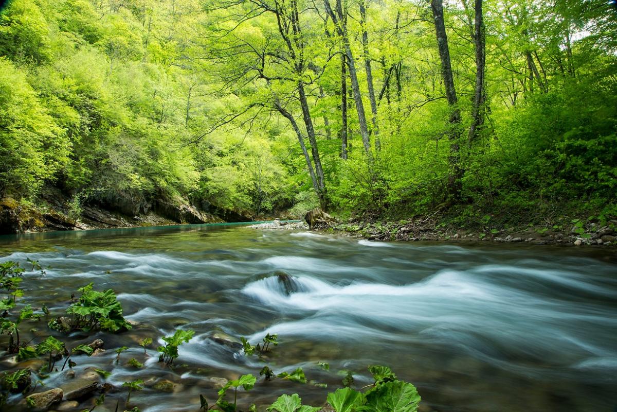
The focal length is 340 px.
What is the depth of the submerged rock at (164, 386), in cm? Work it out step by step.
Edges: (153, 384), (175, 387)
Physical span ≈ 11.7 cm
Span in pixels = √((175 − 153)² + (387 − 384)²) = 22 px
Depth = focal length × physical span ÷ span in pixels = 340 × 11.7 ÷ 22 = 180.8 cm
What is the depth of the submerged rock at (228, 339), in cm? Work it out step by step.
Edges: (210, 336), (242, 346)
Physical span ≈ 26.2 cm
Span in pixels = √((242 − 210)² + (346 − 336)²) = 34 px
Depth = focal length × physical span ÷ span in pixels = 340 × 26.2 ÷ 34 = 262.0 cm
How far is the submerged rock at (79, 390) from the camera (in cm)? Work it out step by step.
Edges: (63, 392), (98, 383)
Physical span ≈ 18.0 cm
Span in pixels = √((98 − 63)² + (392 − 383)²) = 36 px
Depth = focal length × physical span ÷ span in pixels = 340 × 18.0 ÷ 36 = 170.0 cm
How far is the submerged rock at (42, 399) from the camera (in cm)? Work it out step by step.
Edges: (26, 404), (63, 395)
Physical span ≈ 17.7 cm
Span in pixels = √((63 − 26)² + (404 − 395)²) = 38 px
Depth = focal length × physical span ÷ span in pixels = 340 × 17.7 ÷ 38 = 158.4 cm
